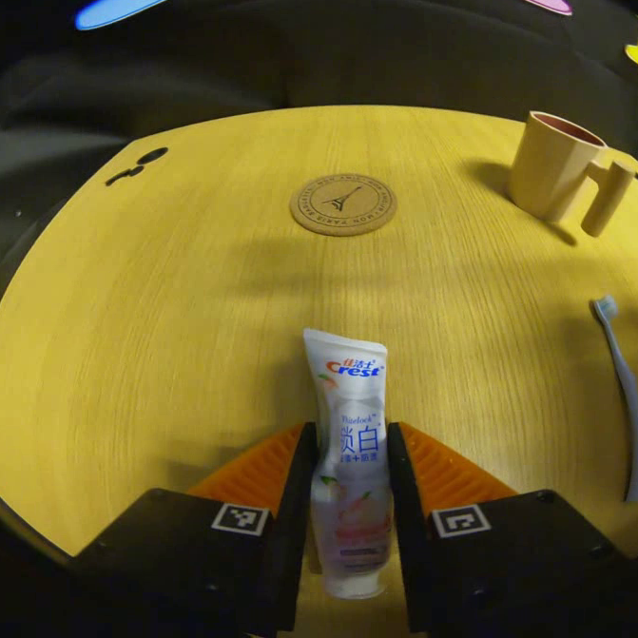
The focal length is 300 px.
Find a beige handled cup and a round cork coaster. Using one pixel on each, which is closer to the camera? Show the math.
Beige handled cup: at (560, 149), depth ≈ 17.0 cm
Round cork coaster: at (344, 203), depth ≈ 25.5 cm
Depths: 17.0 < 25.5
Answer: beige handled cup
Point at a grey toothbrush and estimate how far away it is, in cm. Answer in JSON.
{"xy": [603, 306], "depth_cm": 18.6}
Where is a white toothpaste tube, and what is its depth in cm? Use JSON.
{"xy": [349, 487], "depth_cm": 10.6}
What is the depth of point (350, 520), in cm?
9.7
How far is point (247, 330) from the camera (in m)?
0.187
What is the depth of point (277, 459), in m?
0.106
